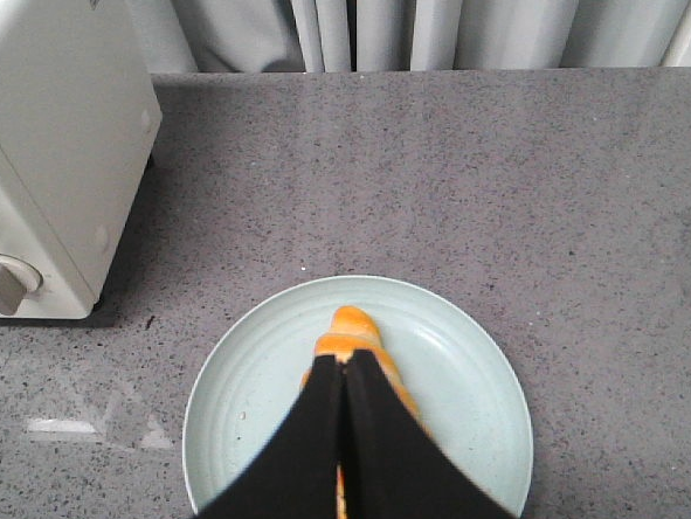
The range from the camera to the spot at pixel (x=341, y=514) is 190 millimetres.
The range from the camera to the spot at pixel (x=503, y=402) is 354 millimetres.
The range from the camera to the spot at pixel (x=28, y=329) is 408 millimetres.
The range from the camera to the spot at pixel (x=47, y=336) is 404 millimetres.
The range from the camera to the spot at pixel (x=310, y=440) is 81 millimetres.
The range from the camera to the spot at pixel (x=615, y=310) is 406 millimetres.
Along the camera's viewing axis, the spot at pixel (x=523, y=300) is 412 millimetres out.
